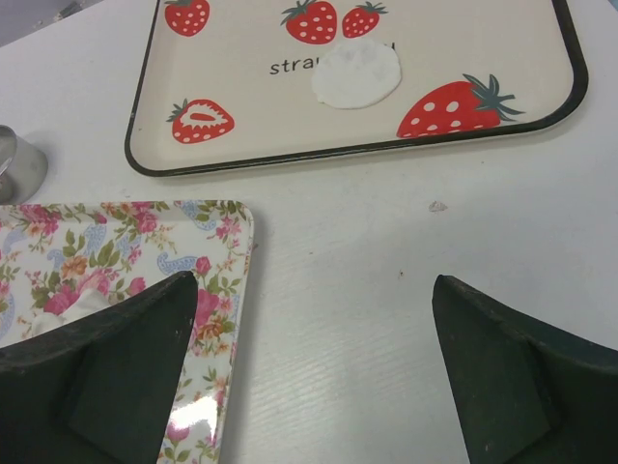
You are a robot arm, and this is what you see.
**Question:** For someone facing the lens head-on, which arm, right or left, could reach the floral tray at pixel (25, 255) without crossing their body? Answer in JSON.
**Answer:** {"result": "right"}

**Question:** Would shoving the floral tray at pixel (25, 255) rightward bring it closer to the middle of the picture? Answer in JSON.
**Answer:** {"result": "yes"}

